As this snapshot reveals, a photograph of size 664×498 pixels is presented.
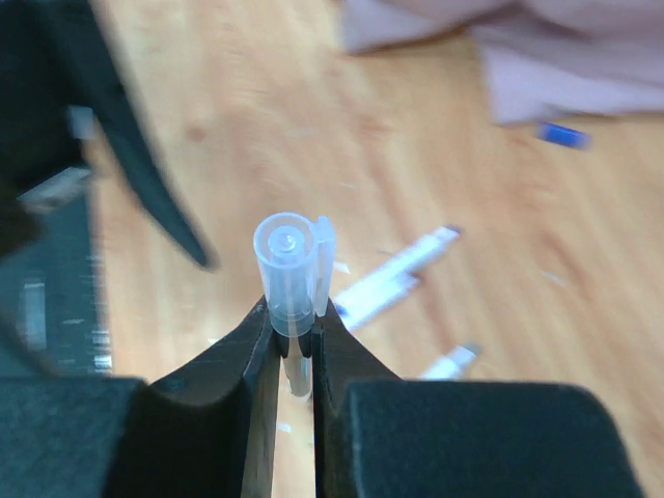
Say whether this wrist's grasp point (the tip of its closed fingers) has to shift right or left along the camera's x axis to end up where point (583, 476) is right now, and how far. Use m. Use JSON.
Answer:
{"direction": "right", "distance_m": 0.028}

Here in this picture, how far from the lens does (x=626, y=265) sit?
310mm

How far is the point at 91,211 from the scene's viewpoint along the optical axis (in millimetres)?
417

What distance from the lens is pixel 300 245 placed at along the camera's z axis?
0.284 feet

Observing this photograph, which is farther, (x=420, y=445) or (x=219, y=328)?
(x=219, y=328)

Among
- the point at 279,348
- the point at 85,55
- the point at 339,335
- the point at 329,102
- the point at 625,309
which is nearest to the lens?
the point at 339,335

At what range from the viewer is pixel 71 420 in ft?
0.102

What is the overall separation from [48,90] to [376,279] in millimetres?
233

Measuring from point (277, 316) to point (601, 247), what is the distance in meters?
0.291

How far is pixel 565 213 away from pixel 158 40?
43.5 centimetres

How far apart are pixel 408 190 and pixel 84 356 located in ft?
1.001

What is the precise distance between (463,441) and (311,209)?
0.345 metres

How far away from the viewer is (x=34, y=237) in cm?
21.0

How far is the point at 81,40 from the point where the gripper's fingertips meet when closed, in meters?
0.130

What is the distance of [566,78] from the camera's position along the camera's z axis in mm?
336

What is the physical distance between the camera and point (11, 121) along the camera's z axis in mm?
176

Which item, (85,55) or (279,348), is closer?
(279,348)

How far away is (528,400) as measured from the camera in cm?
3.3

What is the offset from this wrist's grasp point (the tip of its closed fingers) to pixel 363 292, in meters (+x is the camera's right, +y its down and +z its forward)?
(0.035, 0.013, 0.184)

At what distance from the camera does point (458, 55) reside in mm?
389

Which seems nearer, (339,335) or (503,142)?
(339,335)

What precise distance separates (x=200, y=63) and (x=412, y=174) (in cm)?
25.3

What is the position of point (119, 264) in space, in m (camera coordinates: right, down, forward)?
(-0.191, 0.013, 0.393)

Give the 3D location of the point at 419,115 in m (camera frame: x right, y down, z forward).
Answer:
(0.074, -0.113, 0.379)

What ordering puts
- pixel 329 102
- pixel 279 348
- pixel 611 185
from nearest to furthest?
1. pixel 279 348
2. pixel 611 185
3. pixel 329 102

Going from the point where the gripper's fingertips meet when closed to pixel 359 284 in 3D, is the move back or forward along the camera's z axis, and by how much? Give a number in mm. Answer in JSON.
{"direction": "forward", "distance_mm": 192}

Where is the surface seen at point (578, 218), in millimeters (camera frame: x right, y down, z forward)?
(177, -22, 326)
